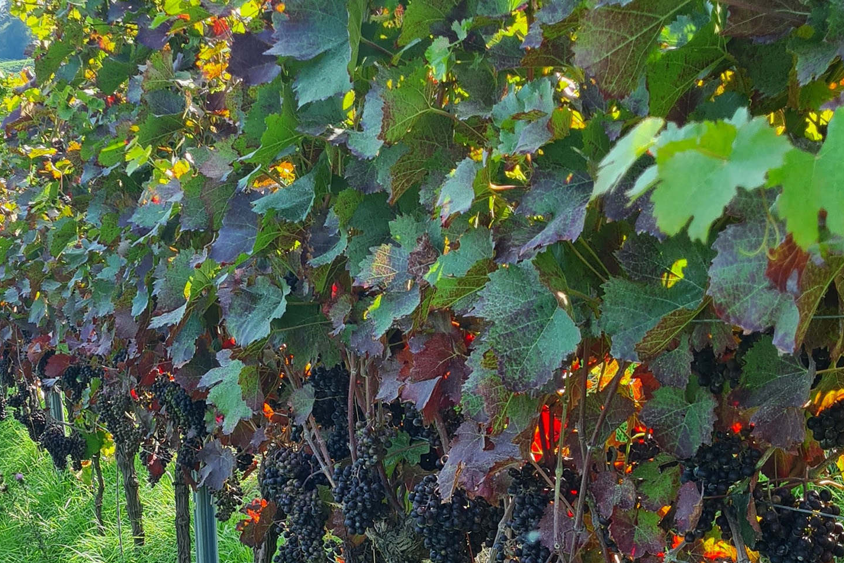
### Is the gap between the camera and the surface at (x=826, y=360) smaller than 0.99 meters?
No.

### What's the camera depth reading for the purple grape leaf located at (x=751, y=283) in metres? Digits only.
1.0

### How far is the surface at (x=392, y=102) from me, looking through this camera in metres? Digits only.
1.4

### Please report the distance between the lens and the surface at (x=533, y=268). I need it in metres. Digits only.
1.3

